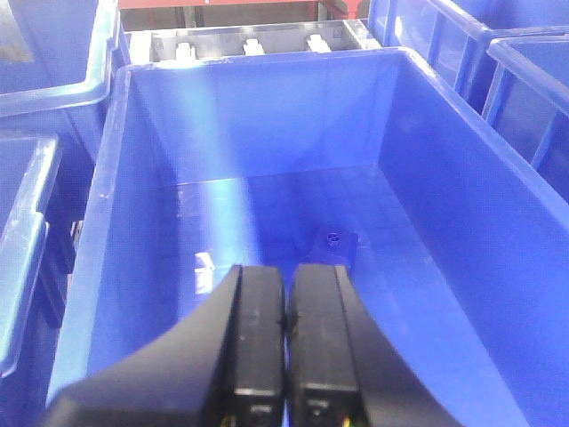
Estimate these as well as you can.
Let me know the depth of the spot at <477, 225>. 41.7 cm
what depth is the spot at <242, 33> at 99.3 cm
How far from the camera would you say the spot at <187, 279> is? 47.7 cm
